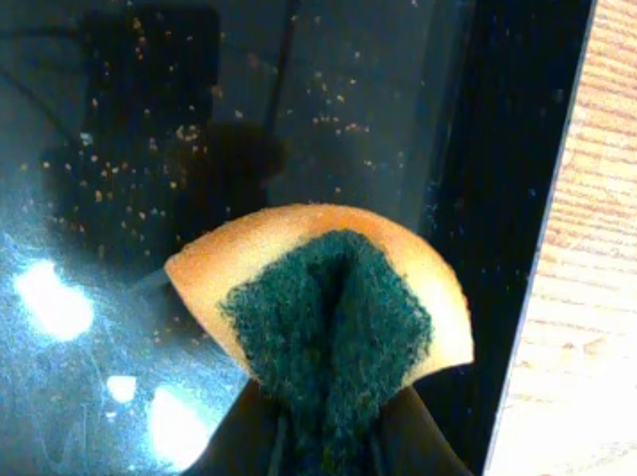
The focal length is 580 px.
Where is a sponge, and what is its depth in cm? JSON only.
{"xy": [323, 293], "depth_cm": 8.4}
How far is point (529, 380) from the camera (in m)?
0.190
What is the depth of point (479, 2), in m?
0.154
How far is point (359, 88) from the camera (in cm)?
15.2
